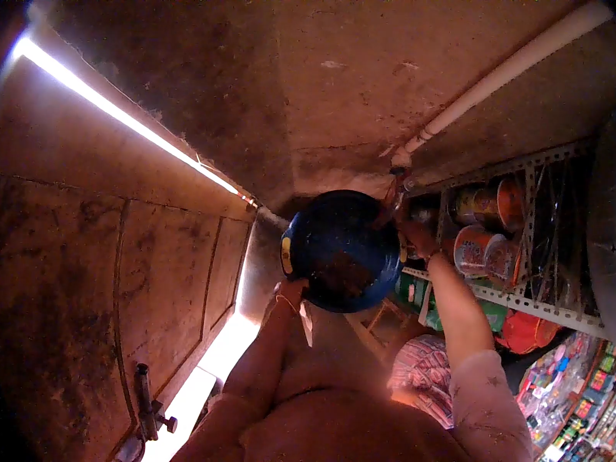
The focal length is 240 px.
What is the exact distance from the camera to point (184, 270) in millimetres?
511

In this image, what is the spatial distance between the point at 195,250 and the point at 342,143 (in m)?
0.432

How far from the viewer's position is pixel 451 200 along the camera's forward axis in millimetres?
624

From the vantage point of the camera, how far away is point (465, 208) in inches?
21.71

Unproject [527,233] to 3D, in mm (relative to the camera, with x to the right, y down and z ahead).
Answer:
(397, 0, 295)

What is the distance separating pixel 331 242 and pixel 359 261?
97mm

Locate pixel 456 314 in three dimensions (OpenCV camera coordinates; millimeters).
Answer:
(239, 136, 313)

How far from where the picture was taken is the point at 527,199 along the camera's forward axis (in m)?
0.298

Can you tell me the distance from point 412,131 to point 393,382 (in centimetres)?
84.6

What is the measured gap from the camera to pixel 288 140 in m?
0.429

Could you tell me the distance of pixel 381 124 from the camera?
0.351 meters

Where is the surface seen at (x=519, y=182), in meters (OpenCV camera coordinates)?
(0.412, -0.102, 0.320)

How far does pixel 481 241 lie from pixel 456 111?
0.347m

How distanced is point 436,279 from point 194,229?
545mm

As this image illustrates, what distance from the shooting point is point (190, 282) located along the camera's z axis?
1.844 ft

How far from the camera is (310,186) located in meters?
0.891

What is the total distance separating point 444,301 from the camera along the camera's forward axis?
0.354 m
